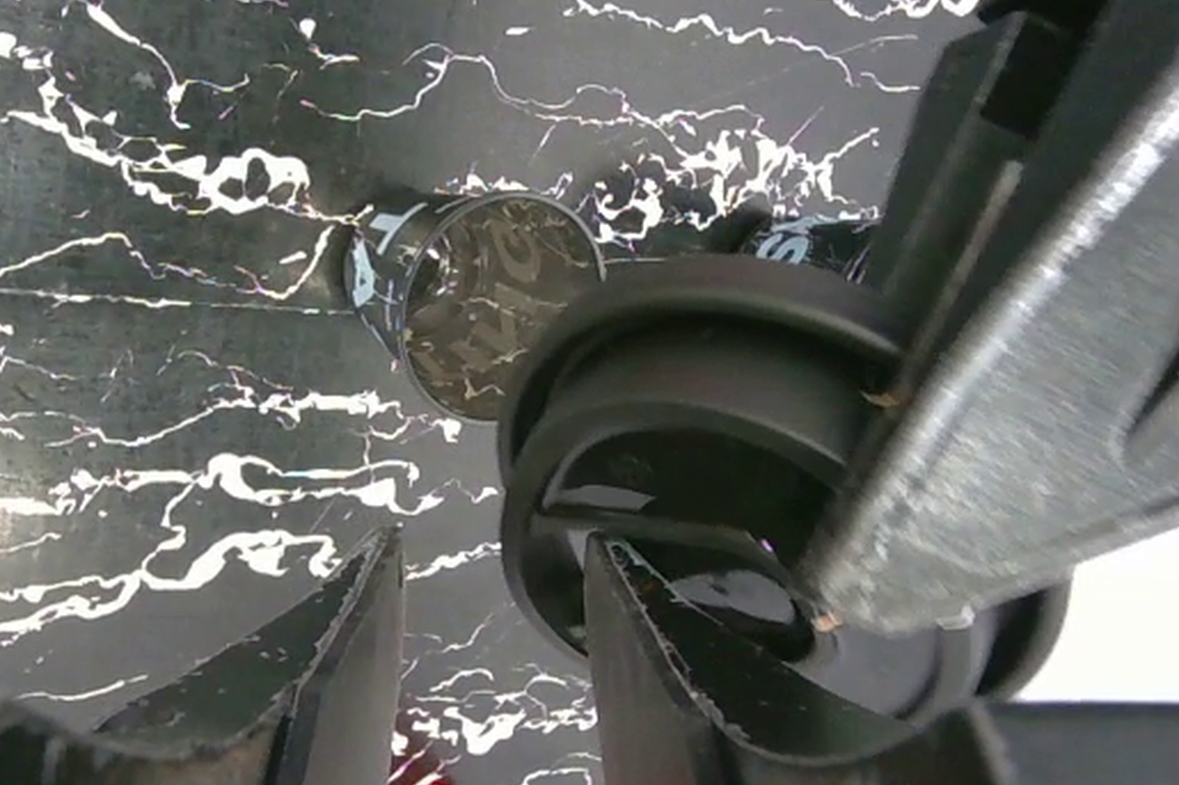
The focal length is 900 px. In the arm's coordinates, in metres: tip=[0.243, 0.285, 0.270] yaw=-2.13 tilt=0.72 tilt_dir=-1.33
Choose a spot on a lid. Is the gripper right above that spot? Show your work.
Lid: at (701, 381)
Where the gripper would land: (492, 540)
Error right in the image ≈ 0.011 m
Error up in the image ≈ 0.037 m
Image right, in the arm's axes = (cos(yaw), sin(yaw)) = (cos(-2.13), sin(-2.13)) = (-0.531, -0.848)
Image up, in the arm's axes = (-sin(yaw), cos(yaw)) = (0.848, -0.531)
Move = error right * image right + error up * image up = 0.011 * (-0.531, -0.848) + 0.037 * (0.848, -0.531) = (0.026, -0.029) m
Target = tip + move = (0.243, 0.285) + (0.026, -0.029) = (0.269, 0.256) m
Distance to move = sqrt(0.026^2 + (-0.029)^2) = 0.039 m
Lined up (within 0.02 m)? 0.039 >= 0.02, so no
